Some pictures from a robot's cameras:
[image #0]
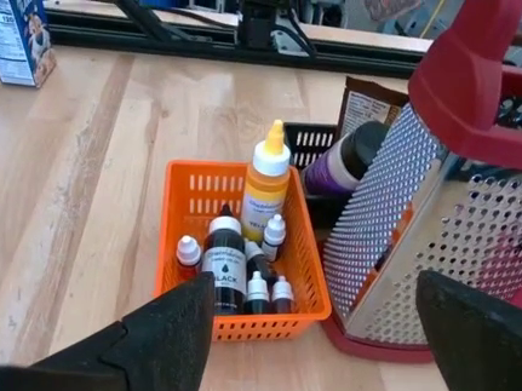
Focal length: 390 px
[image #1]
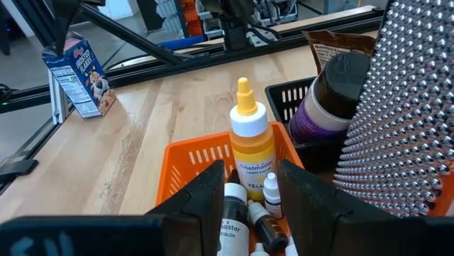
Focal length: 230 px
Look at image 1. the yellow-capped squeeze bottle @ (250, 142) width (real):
3.2cm
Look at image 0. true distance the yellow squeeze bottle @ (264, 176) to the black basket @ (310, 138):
13.4cm
